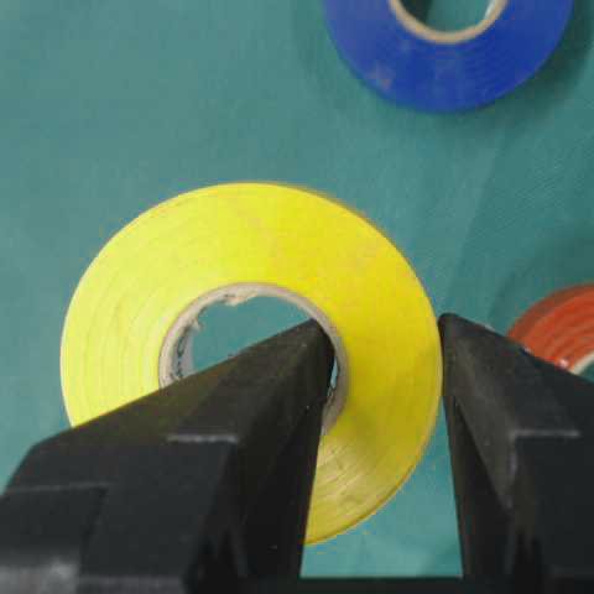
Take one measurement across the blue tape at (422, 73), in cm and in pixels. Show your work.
Physical span: about 5.8 cm
Edges: (342, 55), (548, 55)
Apparent span = 548 - 342 = 206 px
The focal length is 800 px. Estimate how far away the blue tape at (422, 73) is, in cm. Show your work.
Depth = focal length * physical span / apparent span = 800 * 5.8 / 206 = 22.5 cm
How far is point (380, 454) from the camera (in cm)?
14.0
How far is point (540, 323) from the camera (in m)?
0.244
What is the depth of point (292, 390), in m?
0.120
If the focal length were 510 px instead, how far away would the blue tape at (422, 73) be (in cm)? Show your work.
Depth = focal length * physical span / apparent span = 510 * 5.8 / 206 = 14.4 cm
